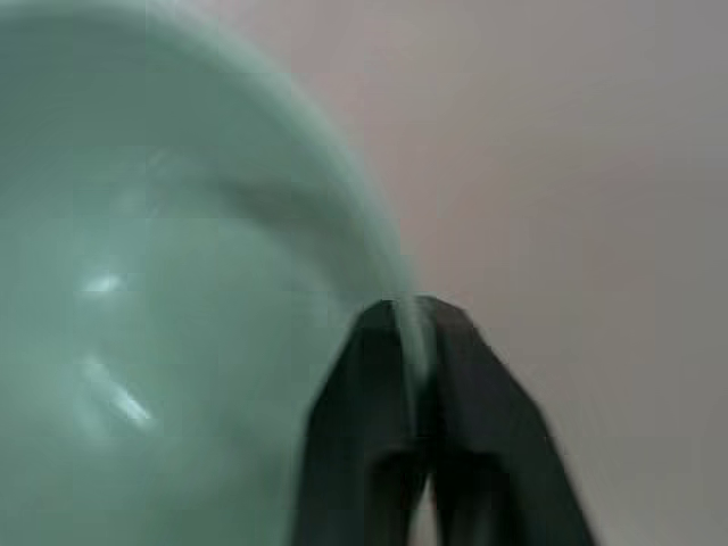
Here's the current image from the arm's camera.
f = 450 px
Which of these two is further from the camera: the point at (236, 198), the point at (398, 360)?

point at (236, 198)

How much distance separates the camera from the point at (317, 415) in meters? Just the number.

0.062

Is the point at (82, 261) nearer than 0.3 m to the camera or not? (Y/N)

Y

